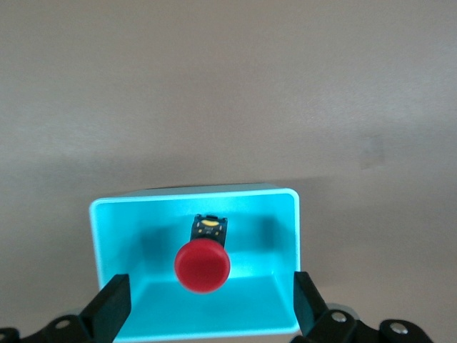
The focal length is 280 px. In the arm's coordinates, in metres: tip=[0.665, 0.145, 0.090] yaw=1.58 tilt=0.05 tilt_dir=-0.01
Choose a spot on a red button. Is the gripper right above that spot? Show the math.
Red button: pixel (203, 266)
Where the gripper would land: (215, 265)
Error right in the image ≈ -0.008 m
Error up in the image ≈ 0.000 m
Image right, in the arm's axes = (cos(yaw), sin(yaw)) = (cos(1.58), sin(1.58)) = (-0.009, 1.000)
Image up, in the arm's axes = (-sin(yaw), cos(yaw)) = (-1.000, -0.009)
Move = error right × image right + error up × image up = -0.008 × (-0.009, 1.000) + 0.000 × (-1.000, -0.009) = (0.000, -0.008) m
Target = tip + move = (0.665, 0.145) + (0.000, -0.008) = (0.665, 0.137) m
Length of the move = √(0.000² + (-0.008)²) = 0.008 m
Lined up (within 0.02 m)? 0.008 < 0.02, so yes
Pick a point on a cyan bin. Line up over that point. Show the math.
Cyan bin: pixel (193, 195)
Where the gripper would land: (215, 265)
Error right in the image ≈ -0.014 m
Error up in the image ≈ 0.046 m
Image right, in the arm's axes = (cos(yaw), sin(yaw)) = (cos(1.58), sin(1.58)) = (-0.009, 1.000)
Image up, in the arm's axes = (-sin(yaw), cos(yaw)) = (-1.000, -0.009)
Move = error right × image right + error up × image up = -0.014 × (-0.009, 1.000) + 0.046 × (-1.000, -0.009) = (-0.046, -0.014) m
Target = tip + move = (0.665, 0.145) + (-0.046, -0.014) = (0.619, 0.131) m
Length of the move = √((-0.046)² + (-0.014)²) = 0.048 m
Lined up before the move (within 0.02 m)? 0.048 ≥ 0.02, so no
